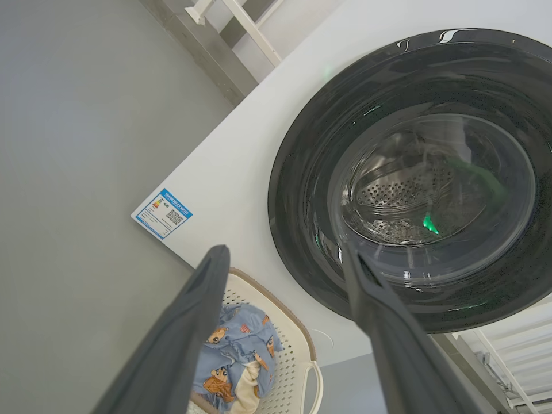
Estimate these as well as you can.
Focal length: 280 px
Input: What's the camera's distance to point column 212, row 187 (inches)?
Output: 17.5 in
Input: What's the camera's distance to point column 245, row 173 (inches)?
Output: 16.5 in
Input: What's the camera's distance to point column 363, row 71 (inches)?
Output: 11.7 in
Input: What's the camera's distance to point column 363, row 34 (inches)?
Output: 11.9 in
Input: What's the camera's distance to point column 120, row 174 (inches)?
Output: 22.3 in
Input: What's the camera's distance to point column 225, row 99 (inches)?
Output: 41.2 in
